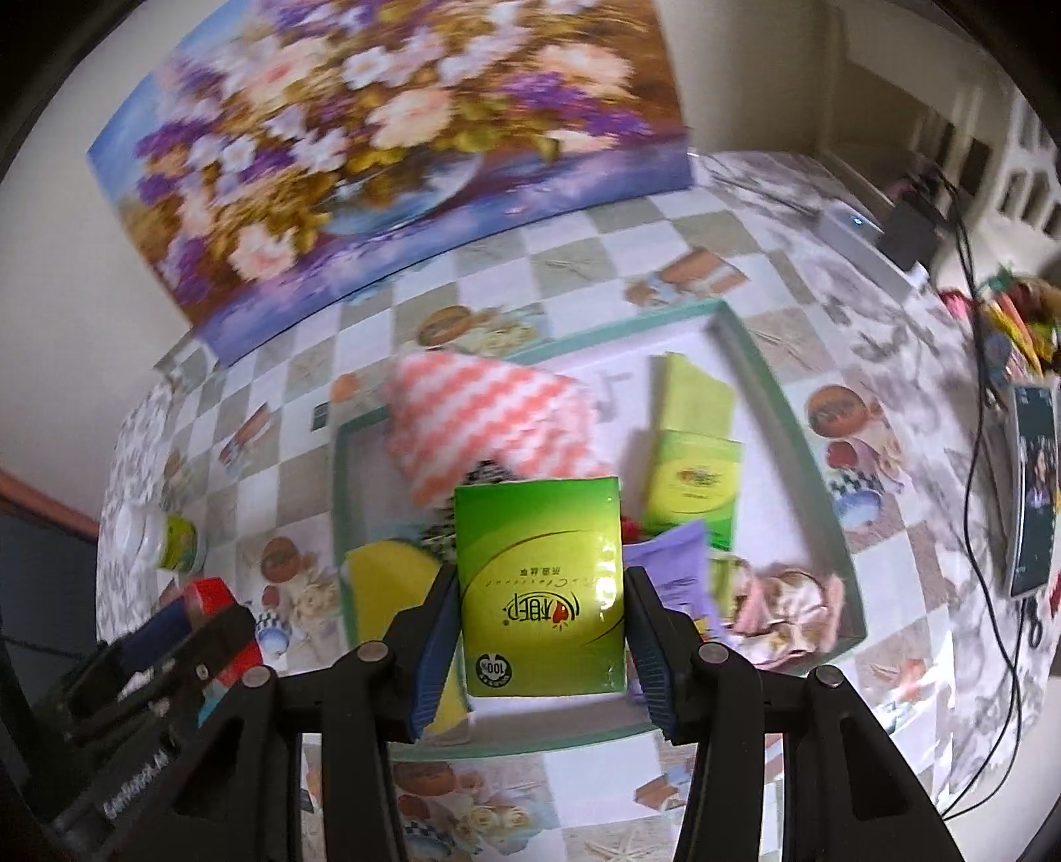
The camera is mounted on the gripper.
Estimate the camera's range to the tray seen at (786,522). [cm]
From where the picture was taken, the tray seen at (786,522) is about 20.8 centimetres away.
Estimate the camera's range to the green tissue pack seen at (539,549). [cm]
From where the picture was taken, the green tissue pack seen at (539,549) is about 10.8 centimetres away.
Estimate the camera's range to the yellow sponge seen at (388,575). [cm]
From where the picture was taken, the yellow sponge seen at (388,575) is about 18.1 centimetres away.
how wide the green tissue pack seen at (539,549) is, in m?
The green tissue pack seen at (539,549) has a width of 0.044 metres.
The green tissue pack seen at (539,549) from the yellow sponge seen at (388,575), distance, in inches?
The green tissue pack seen at (539,549) and the yellow sponge seen at (388,575) are 4.2 inches apart.
